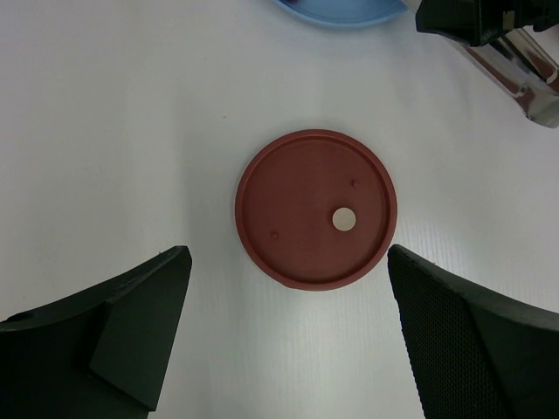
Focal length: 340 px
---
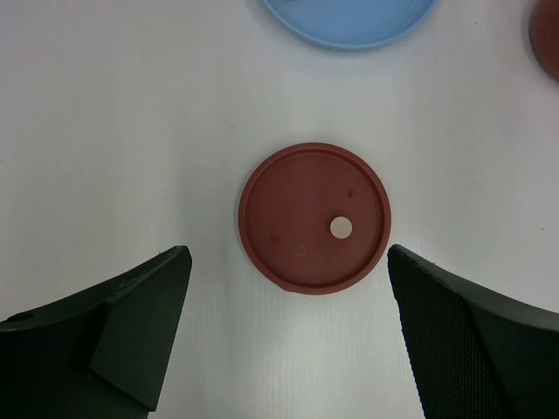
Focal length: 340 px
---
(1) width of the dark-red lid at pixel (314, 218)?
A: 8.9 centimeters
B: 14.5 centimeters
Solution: B
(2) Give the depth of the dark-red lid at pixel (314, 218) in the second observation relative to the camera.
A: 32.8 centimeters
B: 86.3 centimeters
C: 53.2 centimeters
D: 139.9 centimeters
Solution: A
